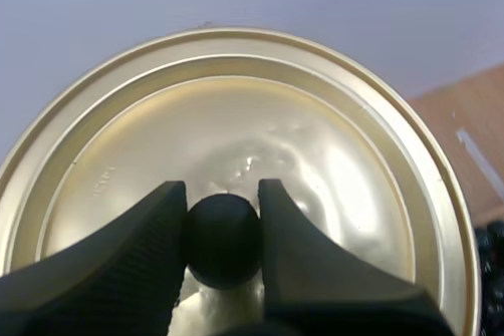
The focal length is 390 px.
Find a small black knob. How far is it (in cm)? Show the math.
Position in the image: (223, 229)
Edge pixels: (221, 194), (221, 289)
Size in pixels = 289 − 194 = 95 px
Physical size ≈ 2.8 cm
Depth = focal length × physical size ÷ size in pixels = 390 × 2.8 ÷ 95 = 11.5 cm
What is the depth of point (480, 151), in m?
0.422
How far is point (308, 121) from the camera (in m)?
0.156
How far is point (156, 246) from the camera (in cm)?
9.4
